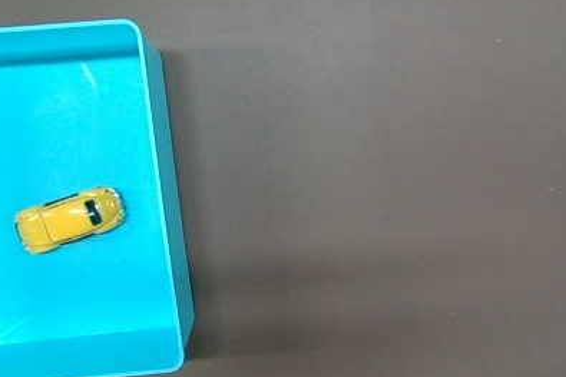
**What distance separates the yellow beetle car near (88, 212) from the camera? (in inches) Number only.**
21.8

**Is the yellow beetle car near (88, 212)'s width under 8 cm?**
yes

